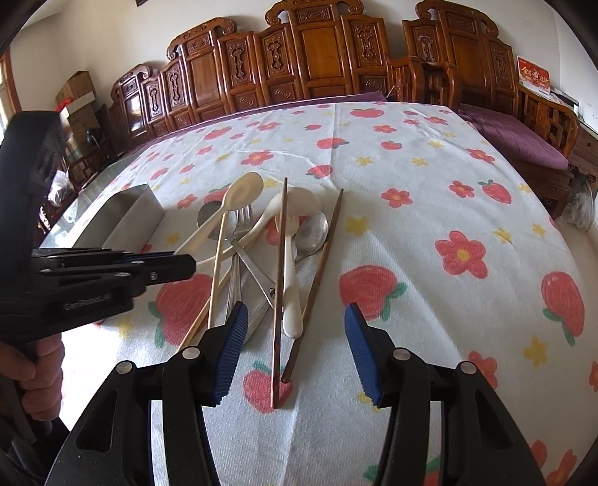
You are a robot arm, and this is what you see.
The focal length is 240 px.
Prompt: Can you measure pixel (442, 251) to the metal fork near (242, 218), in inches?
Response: 8.0 inches

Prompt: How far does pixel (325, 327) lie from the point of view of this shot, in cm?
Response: 16.1 centimeters

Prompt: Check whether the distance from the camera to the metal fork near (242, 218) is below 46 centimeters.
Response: Yes

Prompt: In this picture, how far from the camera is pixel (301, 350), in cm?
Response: 15.2 centimeters

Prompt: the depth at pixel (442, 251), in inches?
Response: 7.2 inches

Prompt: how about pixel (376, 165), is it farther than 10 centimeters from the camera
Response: Yes

